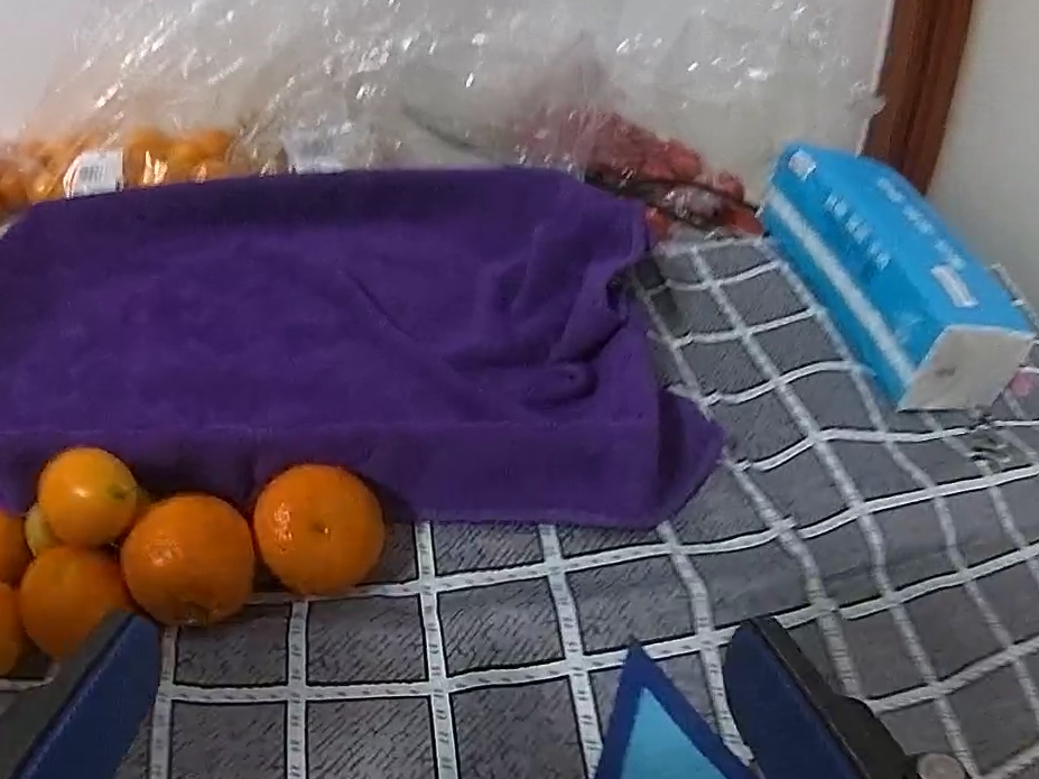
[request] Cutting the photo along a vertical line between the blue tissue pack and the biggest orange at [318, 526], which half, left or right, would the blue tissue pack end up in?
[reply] right
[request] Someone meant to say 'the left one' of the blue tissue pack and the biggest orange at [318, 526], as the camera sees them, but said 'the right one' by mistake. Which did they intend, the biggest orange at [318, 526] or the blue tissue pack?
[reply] the biggest orange
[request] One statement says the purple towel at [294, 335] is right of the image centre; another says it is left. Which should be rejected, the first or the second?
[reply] the first
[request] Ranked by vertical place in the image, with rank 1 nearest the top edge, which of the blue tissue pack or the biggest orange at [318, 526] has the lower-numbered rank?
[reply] the blue tissue pack
